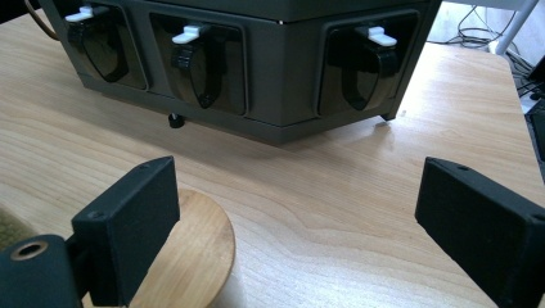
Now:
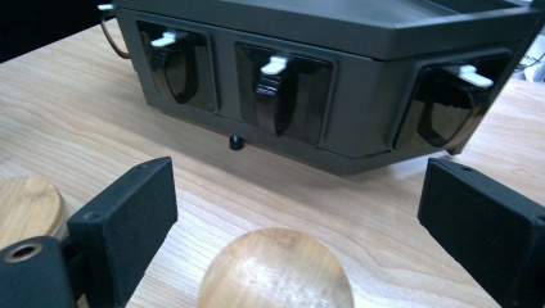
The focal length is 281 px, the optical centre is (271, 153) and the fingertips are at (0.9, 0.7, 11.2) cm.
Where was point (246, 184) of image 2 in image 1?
[183, 159]
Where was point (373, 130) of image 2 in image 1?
[295, 97]
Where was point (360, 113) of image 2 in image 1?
[277, 79]
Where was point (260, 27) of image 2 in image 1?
out of view
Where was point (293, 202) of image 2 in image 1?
[229, 174]
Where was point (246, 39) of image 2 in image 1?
[158, 9]
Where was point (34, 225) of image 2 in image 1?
out of view
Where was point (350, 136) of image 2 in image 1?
[273, 104]
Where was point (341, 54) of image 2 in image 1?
[246, 19]
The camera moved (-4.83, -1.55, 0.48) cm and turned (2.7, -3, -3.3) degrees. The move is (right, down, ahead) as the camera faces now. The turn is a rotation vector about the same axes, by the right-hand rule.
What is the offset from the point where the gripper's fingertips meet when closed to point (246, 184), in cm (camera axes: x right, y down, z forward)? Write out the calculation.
Same point in image 1: (183, 159)
Lens distortion: small
Without the rotation = (183, 159) rotated by (-2.7, 3, 3.3) degrees = (198, 167)
Parallax in x = 198 - 246 = -48 px
Pixels from centre = 198 - 271 = -73 px
Depth = (focal length * move right - pixels from centre * move ahead) / parallax = (281 * (-4.83) - (-73) * 0.48) / (-48) = (-1357.23 - (-35.04)) / (-48) = -1322.19 / (-48) = 27.5 cm
Right of the camera = (x - centre x) * depth / focal length = (246 - 271) * 27.5 / 281 = -2.4 cm
Down from the camera = (y - centre y) * depth / focal length = (184 - 153) * 27.5 / 281 = 3.0 cm
From the fingertips = (right, down, depth) - fingertips = (-2.4, 3.0, 27.5) - (0.9, 0.7, 11.2) = (-3.3, 2.3, 16.3) cm
Between the fingers? no
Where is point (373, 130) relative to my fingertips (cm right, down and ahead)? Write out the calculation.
Same point in image 1: (295, 97)
Lens distortion: small
Without the rotation = (295, 97) rotated by (-2.7, 3, 3.3) degrees = (312, 112)
Parallax in x = 312 - 373 = -61 px
Pixels from centre = 312 - 271 = 41 px
Depth = (focal length * move right - pixels from centre * move ahead) / parallax = (281 * (-4.83) - 41 * 0.48) / (-61) = (-1357.23 - 19.68) / (-61) = -1376.91 / (-61) = 22.6 cm
Right of the camera = (x - centre x) * depth / focal length = (373 - 271) * 22.6 / 281 = 8.2 cm
Down from the camera = (y - centre y) * depth / focal length = (130 - 153) * 22.6 / 281 = -1.8 cm
From the fingertips = (right, down, depth) - fingertips = (8.2, -1.8, 22.6) - (0.9, 0.7, 11.2) = (7.3, -2.5, 11.4) cm
Between the fingers? no
